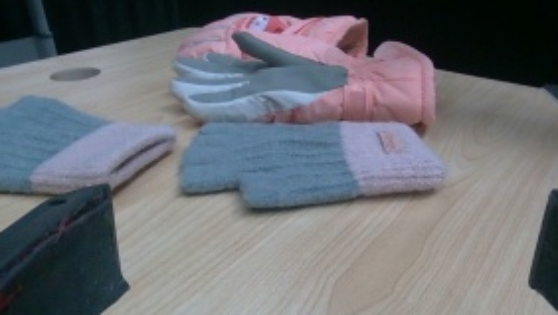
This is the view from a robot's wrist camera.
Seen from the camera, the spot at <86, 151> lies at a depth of 261 mm.
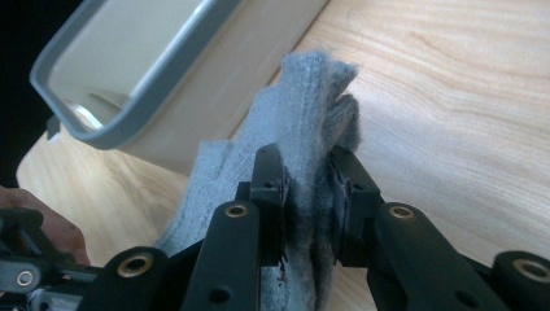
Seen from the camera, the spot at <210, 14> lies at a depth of 169 mm.
